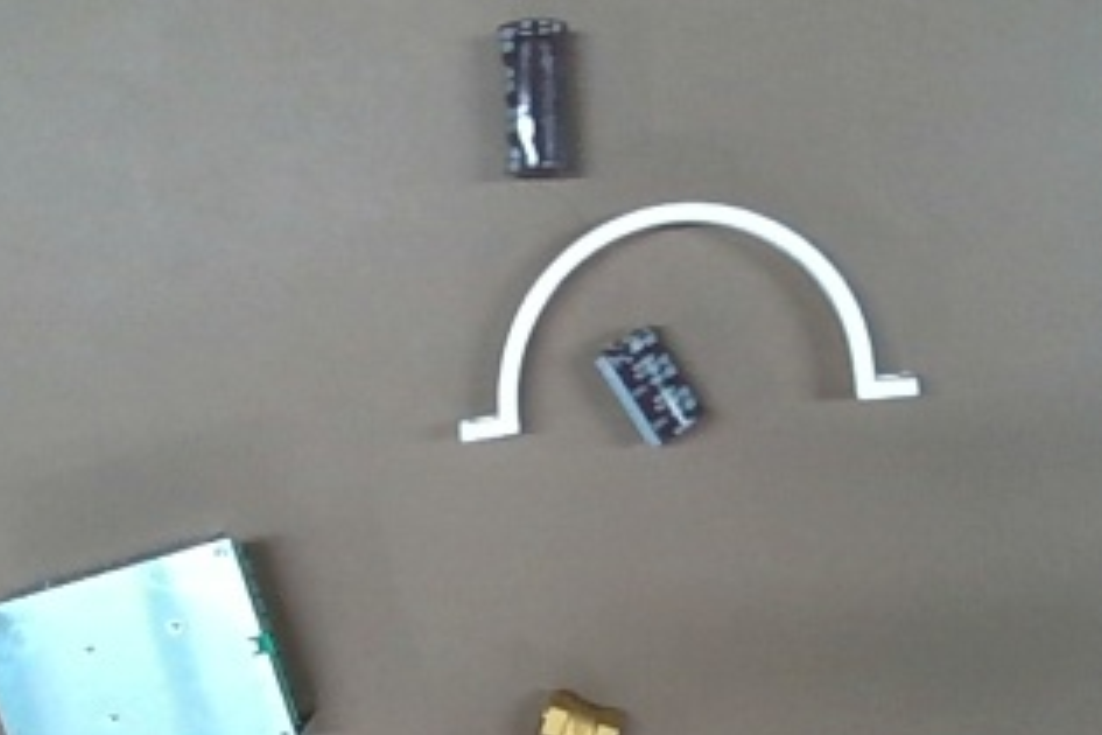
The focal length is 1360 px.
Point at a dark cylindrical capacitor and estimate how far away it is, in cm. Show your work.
Location: (533, 47)
Edges: (534, 18), (539, 176)
Size in pixels = sqrt((539 - 534)**2 + (176 - 18)**2) = 158 px
Real size ~ 6.4 cm
Distance from the camera = focal length * real size / size in pixels = 1360 * 6.4 / 158 = 55.1 cm
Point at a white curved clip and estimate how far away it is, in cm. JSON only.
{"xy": [876, 386], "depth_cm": 58.5}
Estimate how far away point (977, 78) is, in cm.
57.9
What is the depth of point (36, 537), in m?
0.636
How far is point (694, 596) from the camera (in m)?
0.625
